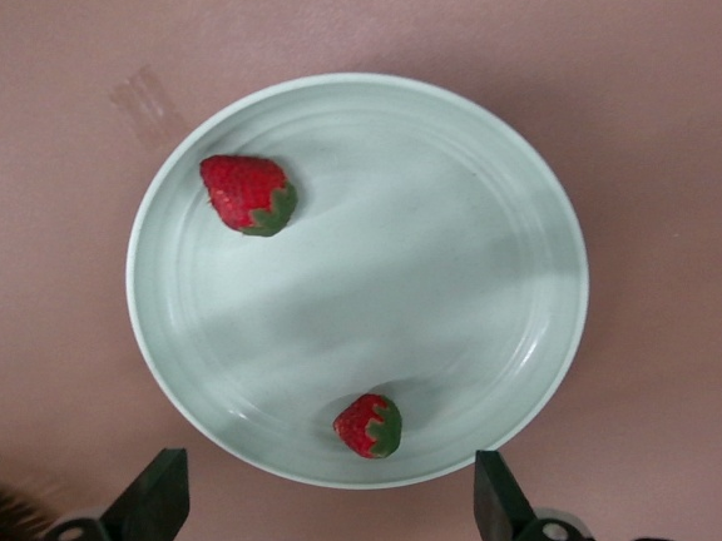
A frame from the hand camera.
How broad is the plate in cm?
19.4 cm

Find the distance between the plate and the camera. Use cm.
21.6 cm

